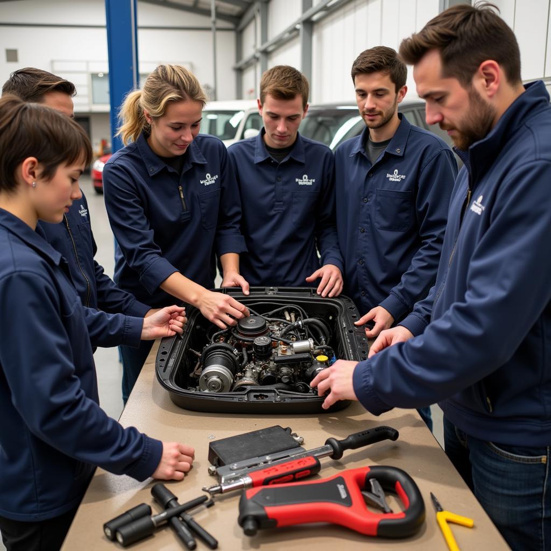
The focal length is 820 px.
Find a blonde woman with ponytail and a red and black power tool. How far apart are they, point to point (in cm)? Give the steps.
Blonde woman with ponytail: pixel (172, 205), depth ≈ 291.1 cm
Red and black power tool: pixel (338, 502), depth ≈ 189.2 cm
Offset in the image plane ≈ 92.8 cm
Depth offset = 291.1 - 189.2 = 101.9 cm
Distance = √(offset in the image plane² + depth offset²) = √(92.8² + 101.9²) = 137.8 cm
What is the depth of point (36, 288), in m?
1.903
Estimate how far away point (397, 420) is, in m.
2.281
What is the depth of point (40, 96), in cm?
257.0
